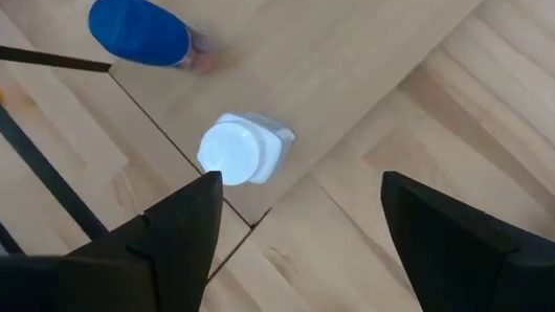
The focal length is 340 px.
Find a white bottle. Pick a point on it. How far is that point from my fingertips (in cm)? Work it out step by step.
Where the fingertips would meet: pixel (306, 184), depth ≈ 10.9 cm
White bottle: pixel (247, 140), depth ≈ 20.5 cm
Forward = object depth − fingertip depth = 20.5 − 10.9 = 9.6 cm
Right of the fingertips ≈ -2.6 cm
Down from the fingertips ≈ -1.0 cm
Straight-line distance = √(forward² + right² + down²) = √(9.6² + (-2.6)² + (-1.0)²) = 10.0 cm
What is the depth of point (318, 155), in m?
0.279
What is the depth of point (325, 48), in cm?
27.3
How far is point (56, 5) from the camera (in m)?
0.386
